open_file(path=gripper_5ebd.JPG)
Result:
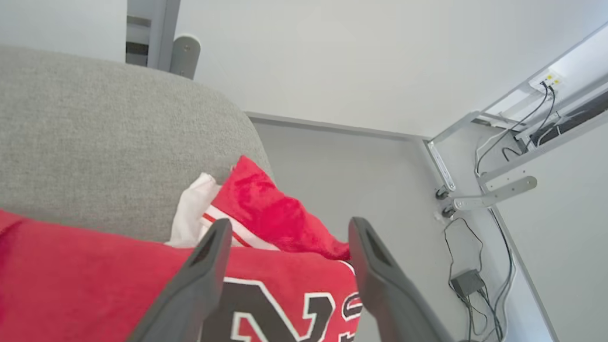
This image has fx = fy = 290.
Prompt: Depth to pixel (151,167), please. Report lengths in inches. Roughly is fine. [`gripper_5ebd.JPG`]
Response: 10 inches

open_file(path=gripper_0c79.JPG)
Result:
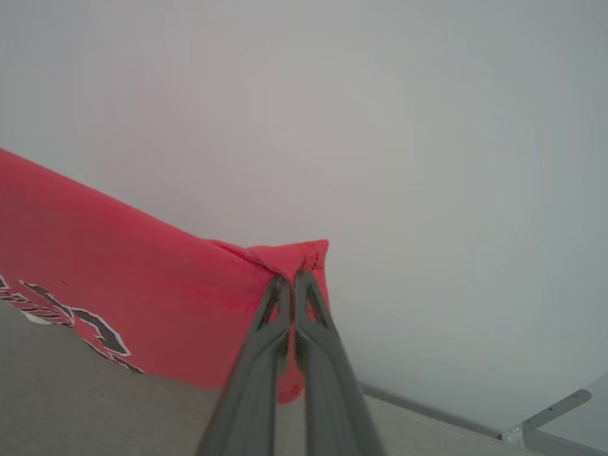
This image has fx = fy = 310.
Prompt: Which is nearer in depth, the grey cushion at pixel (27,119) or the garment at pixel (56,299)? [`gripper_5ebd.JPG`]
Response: The garment

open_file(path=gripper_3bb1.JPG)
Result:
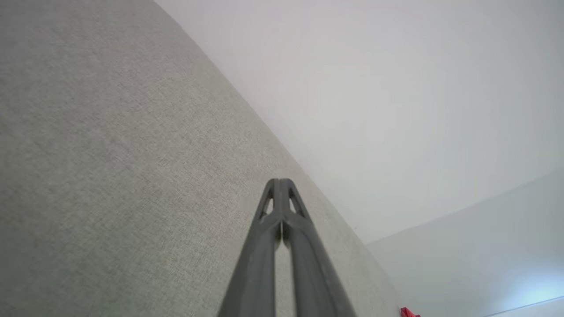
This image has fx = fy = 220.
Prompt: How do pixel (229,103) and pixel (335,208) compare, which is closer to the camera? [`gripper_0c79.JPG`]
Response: Pixel (229,103)

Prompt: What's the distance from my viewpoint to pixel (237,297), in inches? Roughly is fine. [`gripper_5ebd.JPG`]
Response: 7 inches

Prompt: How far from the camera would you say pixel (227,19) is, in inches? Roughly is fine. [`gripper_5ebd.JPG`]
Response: 19 inches

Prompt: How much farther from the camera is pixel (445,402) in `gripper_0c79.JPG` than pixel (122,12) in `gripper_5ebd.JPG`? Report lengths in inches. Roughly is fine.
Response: 5 inches

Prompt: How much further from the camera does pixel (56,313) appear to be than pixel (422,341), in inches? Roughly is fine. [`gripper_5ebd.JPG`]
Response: 3 inches

